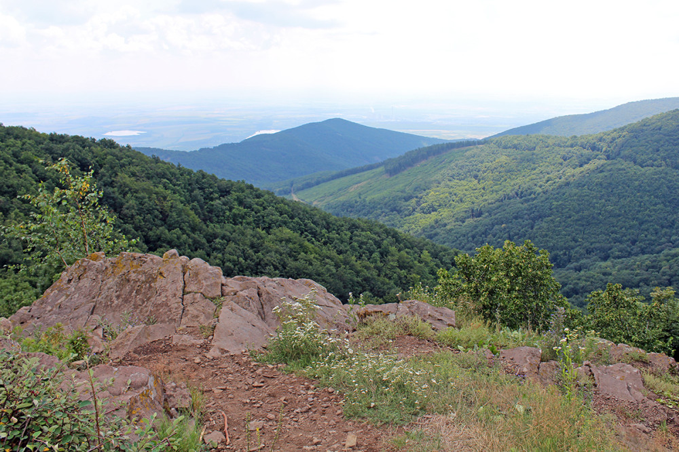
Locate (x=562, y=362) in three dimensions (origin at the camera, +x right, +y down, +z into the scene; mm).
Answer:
(3121, 1905, 5188)

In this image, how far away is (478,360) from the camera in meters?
5.81

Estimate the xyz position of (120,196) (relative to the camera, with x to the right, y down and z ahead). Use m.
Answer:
(-14.87, -2.01, 25.17)

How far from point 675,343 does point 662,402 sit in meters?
11.4

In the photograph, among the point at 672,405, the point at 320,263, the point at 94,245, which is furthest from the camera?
the point at 320,263

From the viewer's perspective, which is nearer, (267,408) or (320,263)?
(267,408)

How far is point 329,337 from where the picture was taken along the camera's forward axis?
19.8 ft

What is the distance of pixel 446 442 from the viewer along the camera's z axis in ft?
11.9

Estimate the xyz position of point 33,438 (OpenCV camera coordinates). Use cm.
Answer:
(-210, 146, 255)

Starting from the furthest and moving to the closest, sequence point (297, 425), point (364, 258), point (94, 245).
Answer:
point (364, 258) > point (94, 245) > point (297, 425)

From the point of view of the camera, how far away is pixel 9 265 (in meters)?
13.0

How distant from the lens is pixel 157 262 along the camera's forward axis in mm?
8953

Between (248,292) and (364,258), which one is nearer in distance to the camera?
(248,292)

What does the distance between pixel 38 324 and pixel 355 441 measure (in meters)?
7.01

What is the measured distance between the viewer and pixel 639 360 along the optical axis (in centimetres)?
662

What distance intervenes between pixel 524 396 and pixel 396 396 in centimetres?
152

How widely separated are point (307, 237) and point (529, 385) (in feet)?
101

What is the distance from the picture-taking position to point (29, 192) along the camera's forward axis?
18547mm

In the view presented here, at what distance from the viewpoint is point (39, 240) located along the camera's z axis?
31.5 ft

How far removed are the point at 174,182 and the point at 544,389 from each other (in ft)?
109

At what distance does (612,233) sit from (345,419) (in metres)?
95.7

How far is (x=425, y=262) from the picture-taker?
4359cm
